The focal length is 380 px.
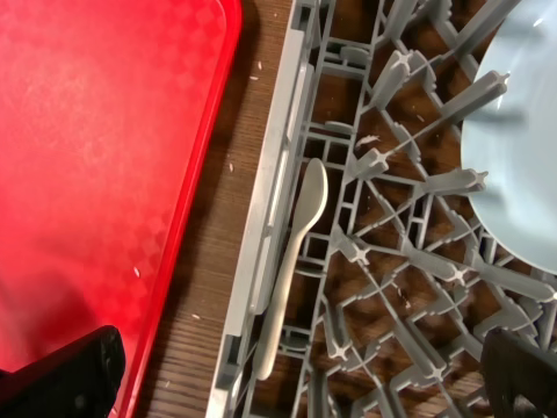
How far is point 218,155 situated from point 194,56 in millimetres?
79

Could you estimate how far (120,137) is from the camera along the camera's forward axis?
0.304m

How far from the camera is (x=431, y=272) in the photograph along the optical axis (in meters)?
0.218

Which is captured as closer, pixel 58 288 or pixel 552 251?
pixel 552 251

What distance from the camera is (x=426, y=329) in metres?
0.280

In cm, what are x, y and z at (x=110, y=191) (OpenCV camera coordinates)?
(-13.1, -1.4, 30.4)

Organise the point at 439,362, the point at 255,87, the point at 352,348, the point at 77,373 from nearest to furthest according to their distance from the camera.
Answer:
1. the point at 77,373
2. the point at 439,362
3. the point at 352,348
4. the point at 255,87

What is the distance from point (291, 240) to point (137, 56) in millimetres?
190

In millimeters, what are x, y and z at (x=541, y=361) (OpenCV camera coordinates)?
(52, 30, 70)

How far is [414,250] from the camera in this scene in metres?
0.256

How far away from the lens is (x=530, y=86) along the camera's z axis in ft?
0.735

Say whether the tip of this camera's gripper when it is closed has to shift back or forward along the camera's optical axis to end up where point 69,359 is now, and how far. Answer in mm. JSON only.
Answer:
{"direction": "back", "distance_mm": 18}

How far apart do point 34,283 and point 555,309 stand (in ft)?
1.302

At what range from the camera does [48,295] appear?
310 mm

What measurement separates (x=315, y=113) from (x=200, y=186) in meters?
0.106

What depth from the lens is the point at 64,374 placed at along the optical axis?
75mm

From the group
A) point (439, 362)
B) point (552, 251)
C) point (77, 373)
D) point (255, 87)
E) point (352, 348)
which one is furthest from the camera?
point (255, 87)

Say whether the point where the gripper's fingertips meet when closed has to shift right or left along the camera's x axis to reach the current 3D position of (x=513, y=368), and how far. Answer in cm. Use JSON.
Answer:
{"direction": "right", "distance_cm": 4.6}

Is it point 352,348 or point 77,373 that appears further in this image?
point 352,348

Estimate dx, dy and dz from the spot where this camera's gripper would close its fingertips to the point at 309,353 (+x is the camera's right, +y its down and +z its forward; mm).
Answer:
(17, 71, 179)

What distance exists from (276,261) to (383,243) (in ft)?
0.265

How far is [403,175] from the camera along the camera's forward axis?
27.5cm

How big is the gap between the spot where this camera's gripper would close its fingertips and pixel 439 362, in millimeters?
137

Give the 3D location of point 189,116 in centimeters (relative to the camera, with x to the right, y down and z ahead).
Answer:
(-6.9, -7.2, 29.8)

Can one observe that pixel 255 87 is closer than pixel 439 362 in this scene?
No

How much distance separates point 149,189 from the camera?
0.301 m

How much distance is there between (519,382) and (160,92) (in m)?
0.295
